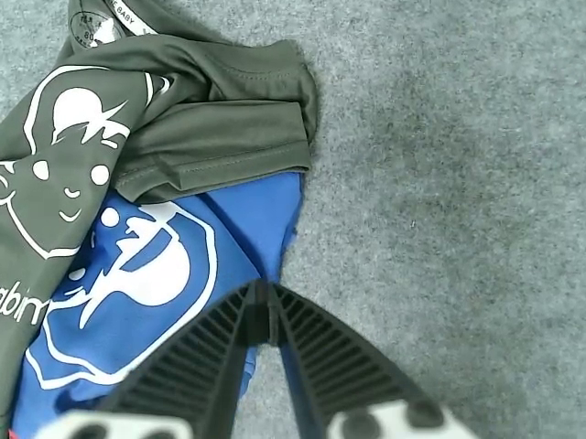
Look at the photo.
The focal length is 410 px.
How far off is the surface at (476, 117) from whoever took this picture? [meters] Use a full sentence.
Answer:
The camera depth at the surface at (476, 117) is 0.260 meters.
Can you tell me which is farther away, the surface at (130, 174) or the surface at (322, 236)? Use a full sentence.
Answer:
Between the surface at (322, 236) and the surface at (130, 174), the one that lies farther from the camera is the surface at (322, 236).
Is the surface at (203, 287) farther from the camera than the surface at (8, 38), or is it the other way around? Use a full sentence.
Answer:
Looking at the surface at (203, 287) and the surface at (8, 38), the one further back is the surface at (8, 38).
What depth would a depth sensor at the camera report for the surface at (17, 137)? [meters] Use a full sentence.
Answer:
From where the picture was taken, the surface at (17, 137) is about 0.264 meters away.
